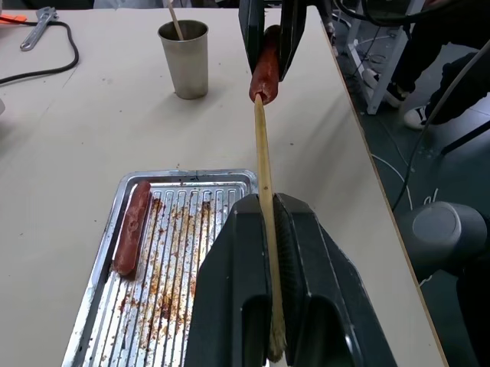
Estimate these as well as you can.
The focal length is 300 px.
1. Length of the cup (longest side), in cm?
10.4cm.
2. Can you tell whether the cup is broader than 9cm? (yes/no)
No.
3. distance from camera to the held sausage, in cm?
14.9cm.
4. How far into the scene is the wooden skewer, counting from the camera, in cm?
10.0cm.
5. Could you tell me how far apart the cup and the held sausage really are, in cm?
26.6cm.
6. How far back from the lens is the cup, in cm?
38.1cm.
